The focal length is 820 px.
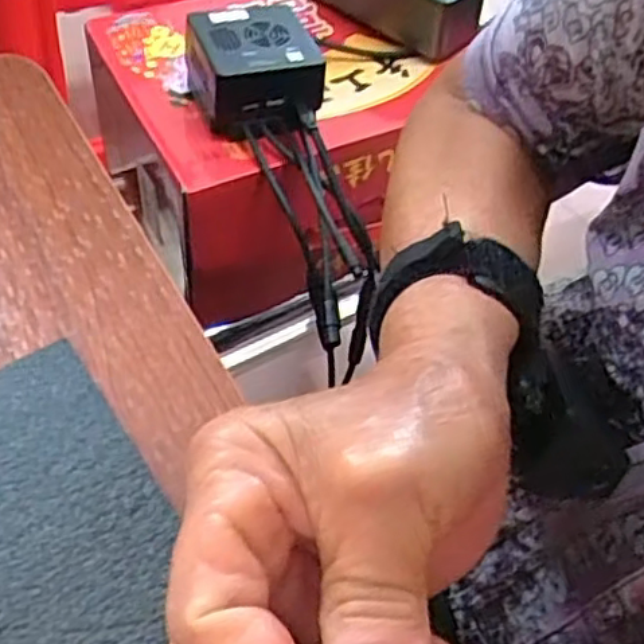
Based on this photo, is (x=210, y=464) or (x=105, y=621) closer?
(x=210, y=464)

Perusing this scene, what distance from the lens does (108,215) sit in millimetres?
389

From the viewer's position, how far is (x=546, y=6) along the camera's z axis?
307 mm

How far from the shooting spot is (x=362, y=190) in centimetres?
58.0

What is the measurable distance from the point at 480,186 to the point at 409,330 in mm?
93

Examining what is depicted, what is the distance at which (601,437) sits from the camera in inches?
13.31

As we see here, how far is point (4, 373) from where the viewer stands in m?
0.317

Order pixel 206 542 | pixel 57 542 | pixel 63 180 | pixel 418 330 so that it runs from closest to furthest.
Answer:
pixel 206 542 → pixel 418 330 → pixel 57 542 → pixel 63 180

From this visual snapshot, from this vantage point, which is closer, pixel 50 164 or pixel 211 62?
pixel 50 164

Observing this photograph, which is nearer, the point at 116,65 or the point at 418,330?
the point at 418,330

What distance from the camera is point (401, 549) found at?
184 millimetres

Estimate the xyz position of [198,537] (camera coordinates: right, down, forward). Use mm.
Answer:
(-28, 49, 184)

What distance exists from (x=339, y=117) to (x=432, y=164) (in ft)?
0.789

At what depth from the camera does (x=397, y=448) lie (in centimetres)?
18.7

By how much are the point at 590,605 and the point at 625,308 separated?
11.9cm

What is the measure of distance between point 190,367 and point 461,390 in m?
0.160

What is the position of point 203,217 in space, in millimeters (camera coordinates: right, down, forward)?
(-76, -67, 523)

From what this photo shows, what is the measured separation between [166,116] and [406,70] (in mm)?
179

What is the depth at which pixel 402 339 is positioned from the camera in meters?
0.245

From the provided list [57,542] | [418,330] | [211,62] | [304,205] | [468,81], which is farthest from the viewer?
[304,205]

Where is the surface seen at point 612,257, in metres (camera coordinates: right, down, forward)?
(0.108, -0.024, 0.314)

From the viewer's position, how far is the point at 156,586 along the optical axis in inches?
10.59

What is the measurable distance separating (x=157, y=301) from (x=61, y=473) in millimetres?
99
